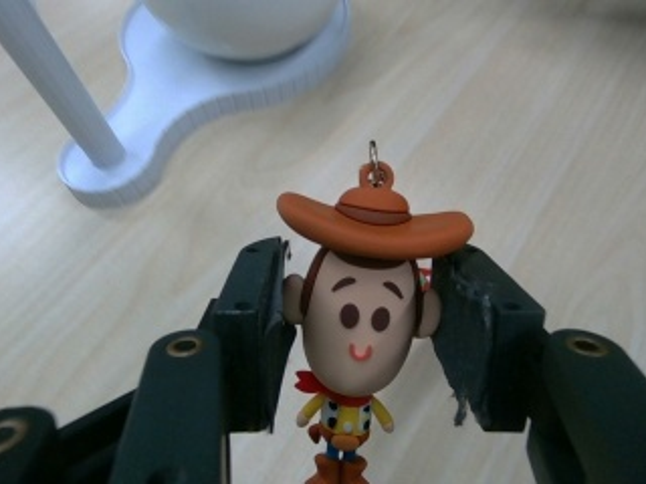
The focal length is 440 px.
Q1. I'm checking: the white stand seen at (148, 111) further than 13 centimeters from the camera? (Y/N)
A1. Y

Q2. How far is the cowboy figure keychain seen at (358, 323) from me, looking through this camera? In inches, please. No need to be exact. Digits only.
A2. 3

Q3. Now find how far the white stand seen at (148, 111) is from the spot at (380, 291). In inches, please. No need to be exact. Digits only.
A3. 9

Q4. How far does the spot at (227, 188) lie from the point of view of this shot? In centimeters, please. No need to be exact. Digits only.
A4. 25

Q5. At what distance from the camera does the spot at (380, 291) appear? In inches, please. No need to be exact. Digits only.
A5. 4

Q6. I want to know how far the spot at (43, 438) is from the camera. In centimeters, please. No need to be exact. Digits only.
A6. 5

